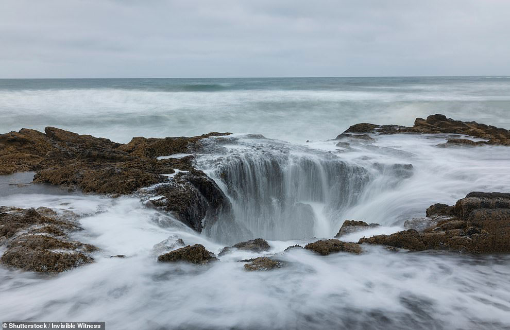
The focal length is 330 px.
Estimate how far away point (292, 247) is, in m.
4.148
